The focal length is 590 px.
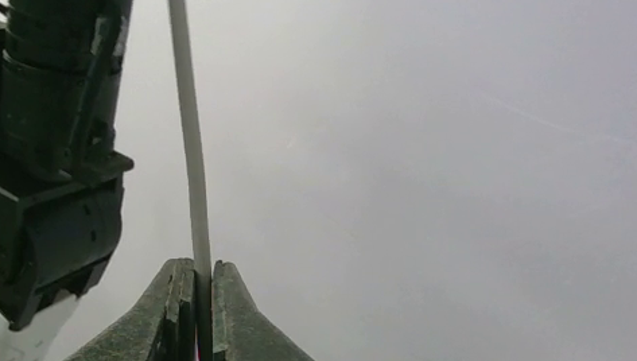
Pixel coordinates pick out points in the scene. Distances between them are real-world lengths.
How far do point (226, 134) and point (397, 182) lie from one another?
7.42 inches

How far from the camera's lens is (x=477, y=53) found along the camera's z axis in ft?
1.985

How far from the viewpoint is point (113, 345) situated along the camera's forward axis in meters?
0.086

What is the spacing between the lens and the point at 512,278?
1.989 ft

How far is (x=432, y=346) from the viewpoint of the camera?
24.29 inches

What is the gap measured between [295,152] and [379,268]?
149 mm

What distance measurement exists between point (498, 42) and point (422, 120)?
10.2 cm

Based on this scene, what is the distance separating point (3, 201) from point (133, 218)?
1.279 feet

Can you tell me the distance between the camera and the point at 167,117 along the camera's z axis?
2.085 feet

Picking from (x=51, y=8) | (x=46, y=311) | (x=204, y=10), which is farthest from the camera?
(x=204, y=10)

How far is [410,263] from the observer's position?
0.618 m

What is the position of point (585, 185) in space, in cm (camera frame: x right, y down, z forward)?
(24.8, 0.5, 59.6)

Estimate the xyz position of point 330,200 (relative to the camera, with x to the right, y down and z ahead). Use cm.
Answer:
(1.1, 2.1, 62.5)

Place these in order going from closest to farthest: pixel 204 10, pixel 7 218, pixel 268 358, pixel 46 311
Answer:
pixel 268 358 < pixel 7 218 < pixel 46 311 < pixel 204 10

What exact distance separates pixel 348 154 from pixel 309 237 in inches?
3.83

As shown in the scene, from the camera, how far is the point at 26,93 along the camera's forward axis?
257mm

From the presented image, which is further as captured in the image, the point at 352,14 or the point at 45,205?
the point at 352,14

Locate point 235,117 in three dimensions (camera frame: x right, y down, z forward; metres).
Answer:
(-0.092, -0.068, 0.635)

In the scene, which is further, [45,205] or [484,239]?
[484,239]

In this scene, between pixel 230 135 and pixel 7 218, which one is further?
pixel 230 135

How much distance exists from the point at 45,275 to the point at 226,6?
1.393 ft

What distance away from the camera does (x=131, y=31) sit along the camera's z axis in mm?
638

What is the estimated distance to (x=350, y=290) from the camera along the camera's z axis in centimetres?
62.6
